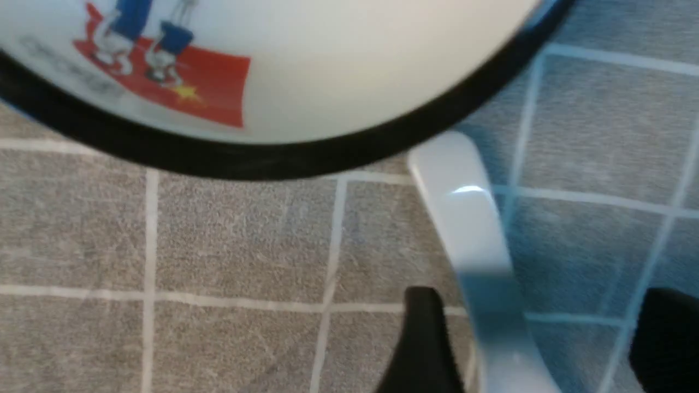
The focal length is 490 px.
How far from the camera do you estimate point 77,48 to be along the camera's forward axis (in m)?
0.08

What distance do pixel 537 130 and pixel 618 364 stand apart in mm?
87

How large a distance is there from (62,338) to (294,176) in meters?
0.10

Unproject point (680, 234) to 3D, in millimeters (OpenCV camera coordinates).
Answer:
(102, 10, 153)

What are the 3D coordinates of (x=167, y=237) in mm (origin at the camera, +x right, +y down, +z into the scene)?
(-49, 9, 132)

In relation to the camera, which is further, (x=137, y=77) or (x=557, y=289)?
(x=557, y=289)

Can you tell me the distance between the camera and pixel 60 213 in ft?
0.41

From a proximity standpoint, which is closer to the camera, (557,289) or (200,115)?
(200,115)

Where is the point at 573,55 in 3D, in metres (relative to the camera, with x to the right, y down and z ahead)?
(0.059, -0.040, 0.133)

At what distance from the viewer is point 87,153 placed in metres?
0.12

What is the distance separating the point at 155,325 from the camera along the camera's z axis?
139mm

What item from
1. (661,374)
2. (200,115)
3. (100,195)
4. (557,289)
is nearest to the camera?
(200,115)

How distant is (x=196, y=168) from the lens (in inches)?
2.95

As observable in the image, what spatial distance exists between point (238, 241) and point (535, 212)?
8.6 centimetres

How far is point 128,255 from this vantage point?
0.13 m

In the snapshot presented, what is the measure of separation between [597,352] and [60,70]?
16.7cm

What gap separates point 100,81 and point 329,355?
0.10 m

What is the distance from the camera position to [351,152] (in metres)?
0.08

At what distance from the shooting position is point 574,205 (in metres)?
0.15

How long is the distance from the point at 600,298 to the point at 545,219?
3.5cm

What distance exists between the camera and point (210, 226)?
0.435 feet

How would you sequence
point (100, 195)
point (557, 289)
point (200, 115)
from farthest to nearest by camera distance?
point (557, 289) → point (100, 195) → point (200, 115)

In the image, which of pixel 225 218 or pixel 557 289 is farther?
pixel 557 289
